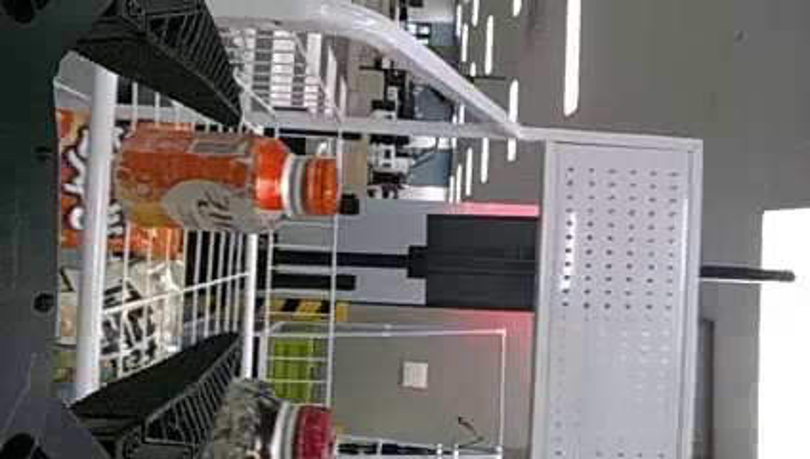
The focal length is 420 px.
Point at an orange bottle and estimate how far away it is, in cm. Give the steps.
Location: (209, 182)
Opposite edges: (115, 178), (336, 187)
Span in pixels = √((336 − 115)² + (187 − 178)²) = 221 px
Actual span ≈ 13.3 cm
Depth = focal length × actual span ÷ span in pixels = 420 × 13.3 ÷ 221 = 25.3 cm
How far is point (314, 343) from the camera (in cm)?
188.6
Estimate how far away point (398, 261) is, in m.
1.381
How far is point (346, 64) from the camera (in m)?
6.362
